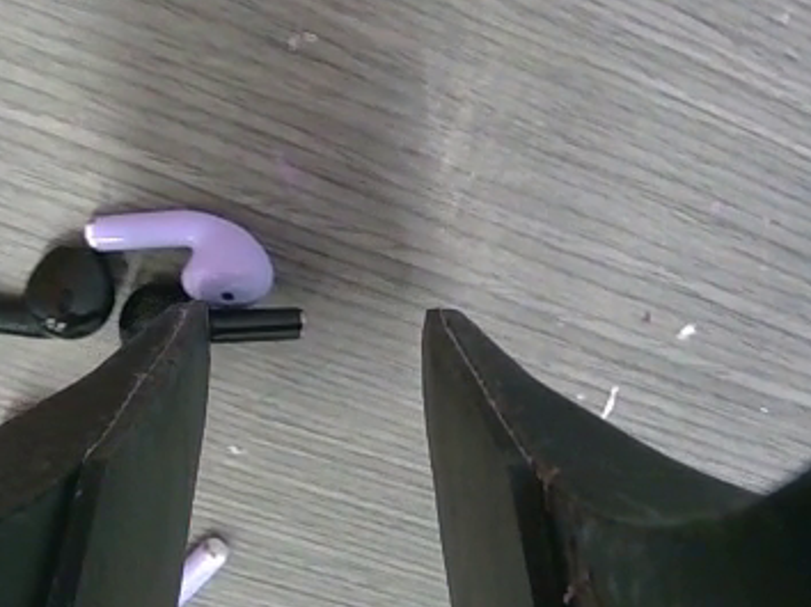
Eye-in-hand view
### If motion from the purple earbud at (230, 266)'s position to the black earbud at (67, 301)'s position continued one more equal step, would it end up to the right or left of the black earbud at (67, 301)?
left

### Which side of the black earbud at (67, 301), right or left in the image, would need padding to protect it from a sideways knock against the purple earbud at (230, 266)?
right

